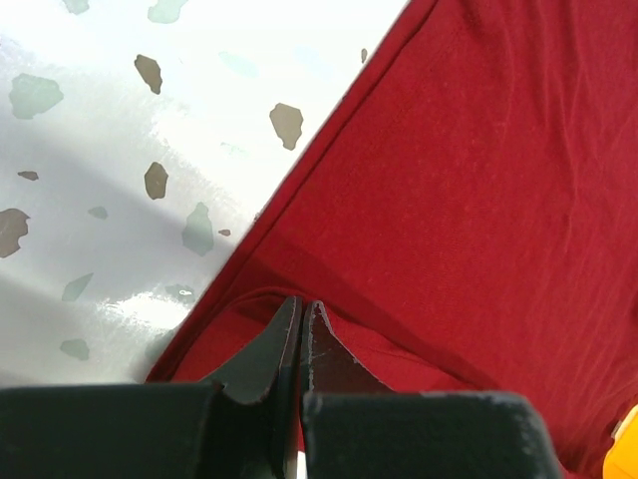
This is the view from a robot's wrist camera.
From the camera's viewpoint, the farther of the red cloth at [459, 180] and the spot at [583, 198] is the spot at [583, 198].
Between the spot at [565, 301] and the spot at [330, 320], the one that lies farther from the camera is the spot at [565, 301].
By my estimate, the spot at [245, 258] is 6.9 in from the camera.
Between the spot at [368, 37] and the spot at [91, 155], the one lying at greater depth is the spot at [368, 37].
The range from the camera to the spot at [545, 162] is 10.4 in.
The straight-line distance between the spot at [565, 301] and the red cloth at [459, 180] is 7.8 in.
